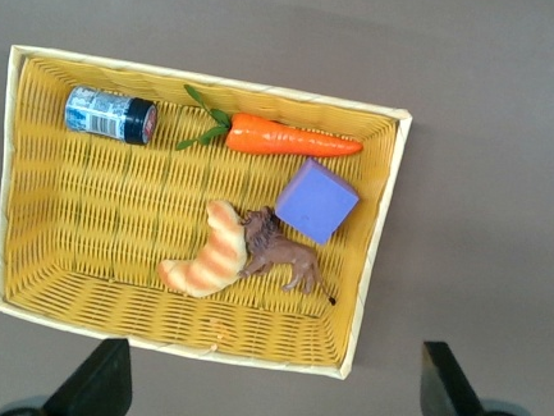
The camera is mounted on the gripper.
Does the yellow basket at column 96, row 208 have a width below 20 cm?
(1) No (2) Yes
1
Which way should someone move the yellow basket at column 96, row 208 so it appears centred left-to-right in the photo, with the camera unchanged?
(1) right (2) left
1
For a robot that picked up the carrot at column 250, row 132, which way would it carry it to reach the yellow basket at column 96, row 208, left or right in the frame?
(1) left (2) right
1
Up or down in the image: which way must the yellow basket at column 96, row 208 move to reach the carrot?
(1) down (2) up
2
